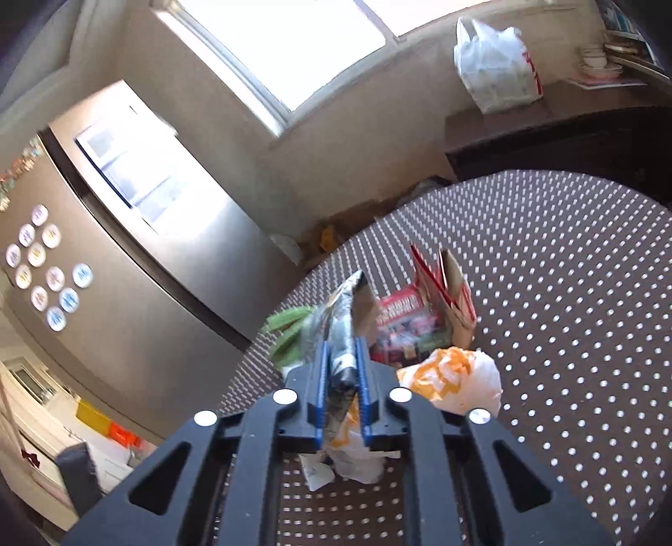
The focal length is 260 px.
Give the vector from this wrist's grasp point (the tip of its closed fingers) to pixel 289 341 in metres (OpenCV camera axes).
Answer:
(-0.051, 0.025, 0.123)

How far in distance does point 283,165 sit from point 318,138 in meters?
0.278

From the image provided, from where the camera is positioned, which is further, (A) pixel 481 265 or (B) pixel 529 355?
(A) pixel 481 265

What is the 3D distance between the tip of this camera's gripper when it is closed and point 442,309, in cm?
8.2

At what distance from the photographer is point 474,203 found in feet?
0.852

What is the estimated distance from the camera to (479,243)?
219 millimetres

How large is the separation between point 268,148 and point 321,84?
17.41 inches

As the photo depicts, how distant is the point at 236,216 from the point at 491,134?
100.3 centimetres

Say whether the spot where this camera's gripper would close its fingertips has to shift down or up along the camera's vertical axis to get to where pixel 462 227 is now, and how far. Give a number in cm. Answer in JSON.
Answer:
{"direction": "up", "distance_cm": 9.3}

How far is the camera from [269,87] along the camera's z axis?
1061mm

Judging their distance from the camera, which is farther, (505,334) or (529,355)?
(505,334)

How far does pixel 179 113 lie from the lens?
1126 millimetres

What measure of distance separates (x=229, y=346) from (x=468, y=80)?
125.4cm

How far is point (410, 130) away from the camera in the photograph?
2.987 ft

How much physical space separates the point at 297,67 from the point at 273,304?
46.19 inches

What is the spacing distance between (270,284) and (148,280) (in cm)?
53.9

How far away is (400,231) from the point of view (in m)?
0.318

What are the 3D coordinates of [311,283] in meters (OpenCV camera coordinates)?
(-0.039, 0.004, 0.375)

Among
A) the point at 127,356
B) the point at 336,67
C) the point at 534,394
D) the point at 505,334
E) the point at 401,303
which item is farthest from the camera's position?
the point at 336,67

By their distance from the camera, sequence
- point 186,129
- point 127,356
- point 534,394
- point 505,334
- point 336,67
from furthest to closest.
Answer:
point 186,129, point 336,67, point 127,356, point 505,334, point 534,394

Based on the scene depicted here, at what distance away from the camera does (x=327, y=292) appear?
0.330 meters

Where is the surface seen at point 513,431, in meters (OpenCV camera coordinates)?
(0.099, 0.086, 0.103)

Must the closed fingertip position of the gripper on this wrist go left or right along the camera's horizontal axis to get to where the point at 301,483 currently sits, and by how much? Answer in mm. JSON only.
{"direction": "left", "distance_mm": 31}

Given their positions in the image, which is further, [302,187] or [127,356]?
[302,187]

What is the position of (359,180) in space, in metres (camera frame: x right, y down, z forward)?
(0.103, -0.490, 1.206)

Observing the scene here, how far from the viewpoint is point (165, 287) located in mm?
782

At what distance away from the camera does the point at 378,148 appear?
3.390 ft
